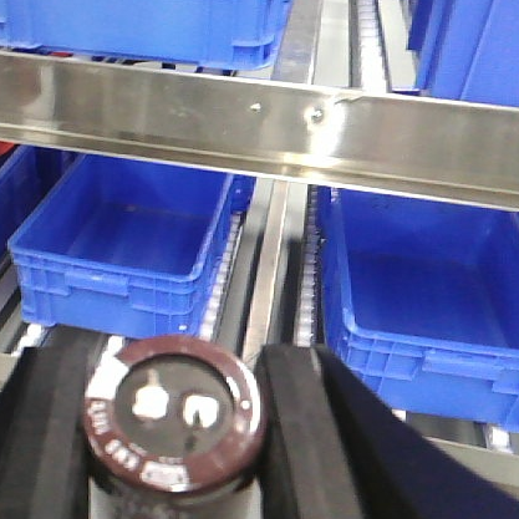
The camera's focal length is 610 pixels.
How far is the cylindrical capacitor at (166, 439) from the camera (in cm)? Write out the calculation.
Real size ≈ 2.6 cm
Opposite edges: (88, 439), (261, 439)
Size in pixels = 261 − 88 = 173 px
Depth = focal length × real size / size in pixels = 610 × 2.6 / 173 = 9.2 cm
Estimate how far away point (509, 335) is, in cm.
107.2
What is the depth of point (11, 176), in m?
1.221
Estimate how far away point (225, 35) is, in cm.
66.1
